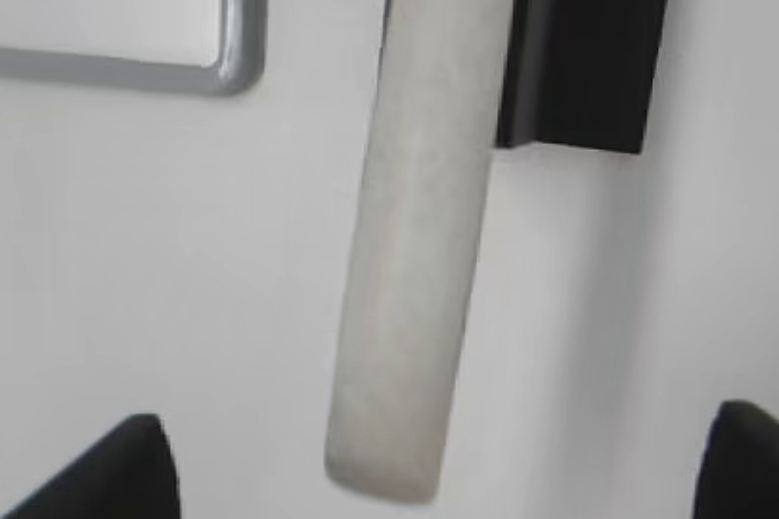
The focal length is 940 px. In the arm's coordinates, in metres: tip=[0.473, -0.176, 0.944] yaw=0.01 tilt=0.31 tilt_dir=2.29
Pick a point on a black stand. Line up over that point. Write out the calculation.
Black stand: pixel (598, 8)
Going straight down, the gripper lands at: (469, 425)
Offset right in the picture: about 0.014 m
Offset up in the picture: about 0.074 m
Picture right, in the arm's axes = (cos(yaw), sin(yaw)) = (cos(0.01), sin(0.01)) = (1.000, 0.010)
Picture up, in the arm's axes = (-sin(yaw), cos(yaw)) = (-0.010, 1.000)
Move = offset right * picture right + offset up * picture up = 0.014 * (1.000, 0.010) + 0.074 * (-0.010, 1.000) = (0.013, 0.074) m
Target = tip + move = (0.473, -0.176) + (0.013, 0.074) = (0.486, -0.102) m
Length of the move = sqrt(0.013^2 + 0.074^2) = 0.075 m
Lined up before moving (within 0.02 m)? 0.075 >= 0.02, so no
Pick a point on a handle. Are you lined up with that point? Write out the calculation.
Handle: pixel (412, 209)
Going straight down, the gripper lands at: (469, 425)
Offset right in the picture: about -0.008 m
Offset up in the picture: about 0.034 m
Picture right, in the arm's axes = (cos(yaw), sin(yaw)) = (cos(0.01), sin(0.01)) = (1.000, 0.010)
Picture up, in the arm's axes = (-sin(yaw), cos(yaw)) = (-0.010, 1.000)
Move = offset right * picture right + offset up * picture up = -0.008 * (1.000, 0.010) + 0.034 * (-0.010, 1.000) = (-0.008, 0.034) m
Target = tip + move = (0.473, -0.176) + (-0.008, 0.034) = (0.465, -0.142) m
Length of the move = sqrt((-0.008)^2 + 0.034^2) = 0.035 m
Lined up (within 0.02 m)? 0.035 >= 0.02, so no
